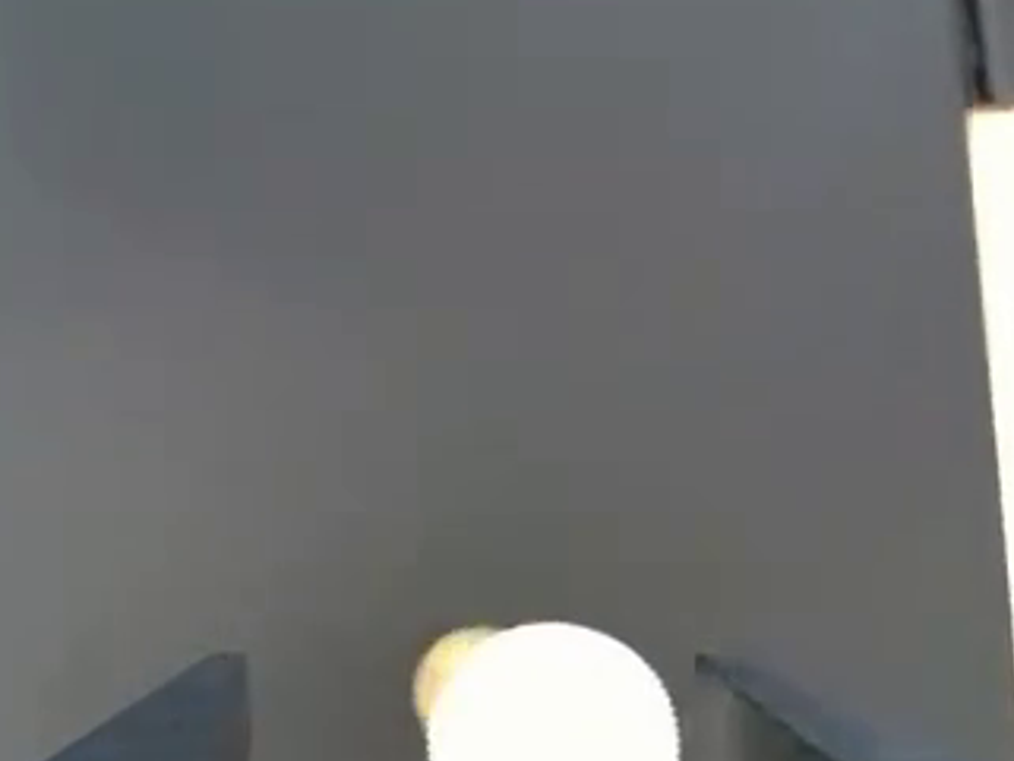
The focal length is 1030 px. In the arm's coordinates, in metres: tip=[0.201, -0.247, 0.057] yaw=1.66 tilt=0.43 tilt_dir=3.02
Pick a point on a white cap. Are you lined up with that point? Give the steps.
White cap: at (551, 712)
Spot straight below the gripper: (461, 707)
Offset right in the image ≈ 0.010 m
Offset up in the image ≈ -0.001 m
Image right, in the arm's axes = (cos(yaw), sin(yaw)) = (cos(1.66), sin(1.66)) = (-0.089, 0.996)
Image up, in the arm's axes = (-sin(yaw), cos(yaw)) = (-0.996, -0.089)
Move = offset right × image right + offset up × image up = 0.010 × (-0.089, 0.996) + (-0.001) × (-0.996, -0.089) = (0.000, 0.010) m
Target = tip + move = (0.201, -0.247) + (0.000, 0.010) = (0.201, -0.237) m
Length of the move = √(0.000² + 0.010²) = 0.010 m
Lined up (within 0.02 m)? 0.010 < 0.02, so yes
